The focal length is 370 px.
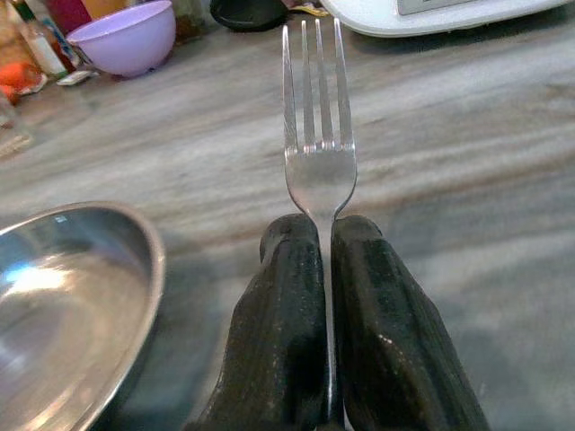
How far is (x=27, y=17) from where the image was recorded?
509 millimetres

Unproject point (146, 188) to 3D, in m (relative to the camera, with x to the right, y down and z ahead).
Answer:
(-0.093, -0.015, 0.241)

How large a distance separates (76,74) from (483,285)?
58.1 centimetres

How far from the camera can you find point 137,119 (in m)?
0.346

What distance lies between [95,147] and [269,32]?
259 millimetres

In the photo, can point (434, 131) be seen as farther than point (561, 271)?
Yes

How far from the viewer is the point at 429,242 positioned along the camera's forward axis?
0.147m

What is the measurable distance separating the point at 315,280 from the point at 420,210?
10.8 cm

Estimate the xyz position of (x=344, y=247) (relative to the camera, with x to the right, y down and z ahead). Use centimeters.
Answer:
(1.2, 0.8, 7.9)

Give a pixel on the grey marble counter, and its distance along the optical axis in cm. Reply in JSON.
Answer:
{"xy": [467, 180], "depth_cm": 16.9}

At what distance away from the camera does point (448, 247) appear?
14.4 cm

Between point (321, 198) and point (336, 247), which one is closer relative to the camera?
point (336, 247)

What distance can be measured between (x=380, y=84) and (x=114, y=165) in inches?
8.26

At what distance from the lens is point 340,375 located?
0.228 ft

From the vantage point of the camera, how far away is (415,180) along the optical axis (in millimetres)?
178

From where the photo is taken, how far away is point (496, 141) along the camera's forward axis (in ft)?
0.607

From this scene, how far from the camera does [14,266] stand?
7.19 inches

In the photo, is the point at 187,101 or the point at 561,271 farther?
the point at 187,101
